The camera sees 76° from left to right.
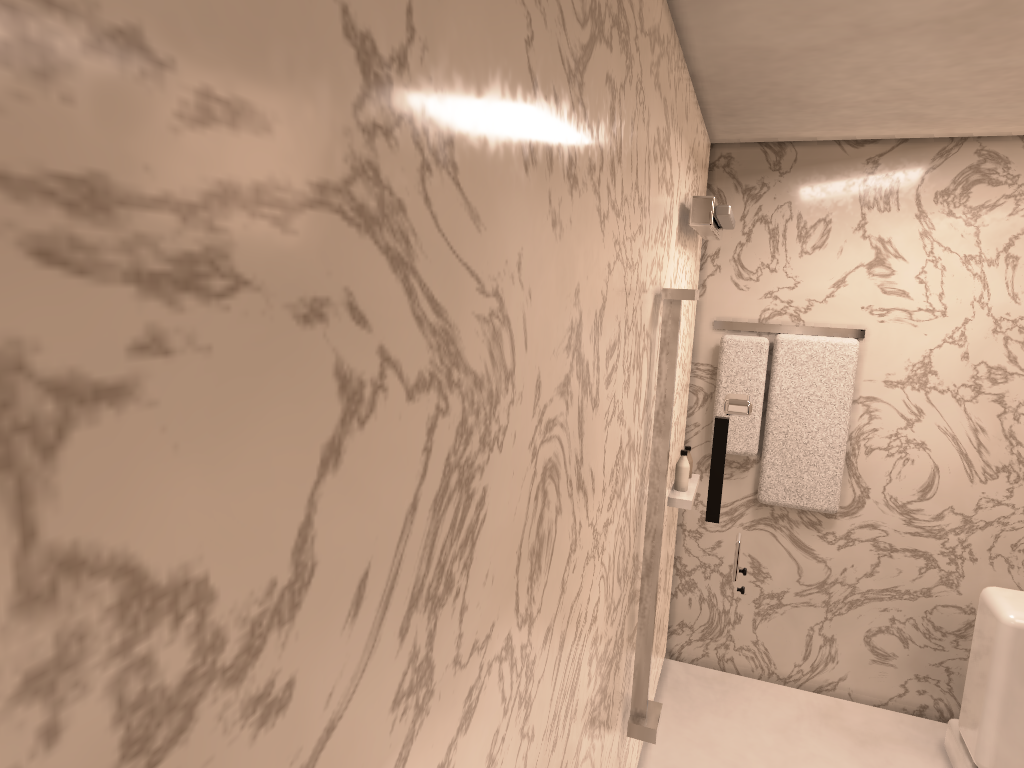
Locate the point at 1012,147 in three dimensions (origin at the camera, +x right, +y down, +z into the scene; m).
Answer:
(2.064, -0.975, 2.709)

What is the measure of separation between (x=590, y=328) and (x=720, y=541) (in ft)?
8.306

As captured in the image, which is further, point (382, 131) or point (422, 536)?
point (422, 536)

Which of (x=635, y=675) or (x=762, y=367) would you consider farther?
(x=762, y=367)

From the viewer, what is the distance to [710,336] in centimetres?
322.1

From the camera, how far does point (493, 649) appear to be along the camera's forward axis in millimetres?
828

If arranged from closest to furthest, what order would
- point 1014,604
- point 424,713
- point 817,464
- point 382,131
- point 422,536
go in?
point 382,131, point 422,536, point 424,713, point 1014,604, point 817,464

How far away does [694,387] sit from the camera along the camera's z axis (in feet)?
10.762

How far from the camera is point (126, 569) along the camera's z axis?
0.311 m

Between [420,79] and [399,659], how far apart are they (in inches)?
19.43

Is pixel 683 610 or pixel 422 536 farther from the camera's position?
pixel 683 610

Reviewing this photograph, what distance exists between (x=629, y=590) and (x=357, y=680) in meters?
1.555

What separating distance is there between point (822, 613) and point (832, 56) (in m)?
2.524

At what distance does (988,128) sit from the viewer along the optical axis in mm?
2611

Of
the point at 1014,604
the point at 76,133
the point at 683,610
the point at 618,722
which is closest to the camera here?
the point at 76,133

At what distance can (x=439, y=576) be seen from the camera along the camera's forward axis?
2.135 feet

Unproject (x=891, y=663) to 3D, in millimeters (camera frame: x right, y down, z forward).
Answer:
(1811, 1334, 3136)

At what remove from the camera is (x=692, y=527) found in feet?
11.082

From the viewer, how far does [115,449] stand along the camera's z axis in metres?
0.299

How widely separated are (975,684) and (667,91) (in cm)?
257.2

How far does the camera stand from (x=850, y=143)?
2.907 metres

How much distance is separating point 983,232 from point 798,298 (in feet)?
2.488

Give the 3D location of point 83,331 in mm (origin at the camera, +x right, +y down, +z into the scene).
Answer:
(-182, -22, 280)
